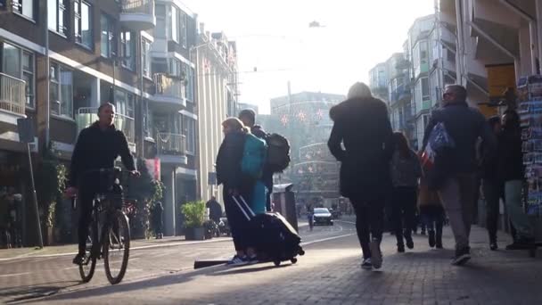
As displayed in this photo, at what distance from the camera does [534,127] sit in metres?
9.11

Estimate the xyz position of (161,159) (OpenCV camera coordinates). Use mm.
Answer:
(-5484, 336, 42438)

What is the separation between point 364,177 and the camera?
8.47 meters

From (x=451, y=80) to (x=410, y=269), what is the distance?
3987 cm

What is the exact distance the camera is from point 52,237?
27.4 m

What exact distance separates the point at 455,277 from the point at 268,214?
2969 millimetres

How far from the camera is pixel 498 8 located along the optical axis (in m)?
19.4

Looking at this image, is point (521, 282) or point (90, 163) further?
point (90, 163)

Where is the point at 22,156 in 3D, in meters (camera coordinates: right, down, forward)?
(-7.85, 0.13, 26.70)

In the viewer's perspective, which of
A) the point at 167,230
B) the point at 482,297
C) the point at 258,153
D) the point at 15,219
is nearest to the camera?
the point at 482,297

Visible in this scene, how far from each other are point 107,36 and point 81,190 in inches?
1114

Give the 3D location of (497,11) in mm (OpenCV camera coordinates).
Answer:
(5198, -3237, 19359)

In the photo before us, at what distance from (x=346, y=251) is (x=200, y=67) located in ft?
139

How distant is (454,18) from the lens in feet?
113

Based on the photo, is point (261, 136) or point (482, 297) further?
point (261, 136)

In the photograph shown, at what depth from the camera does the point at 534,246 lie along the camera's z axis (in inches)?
385

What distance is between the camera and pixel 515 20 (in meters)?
19.1

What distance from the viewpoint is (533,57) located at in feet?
56.0

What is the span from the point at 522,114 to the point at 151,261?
6596 millimetres

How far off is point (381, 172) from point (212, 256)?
20.3 feet

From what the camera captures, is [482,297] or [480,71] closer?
[482,297]

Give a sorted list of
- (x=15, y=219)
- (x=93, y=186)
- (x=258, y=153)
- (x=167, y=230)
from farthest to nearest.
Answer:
(x=167, y=230) > (x=15, y=219) > (x=258, y=153) > (x=93, y=186)

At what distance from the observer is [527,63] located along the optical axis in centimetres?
1873
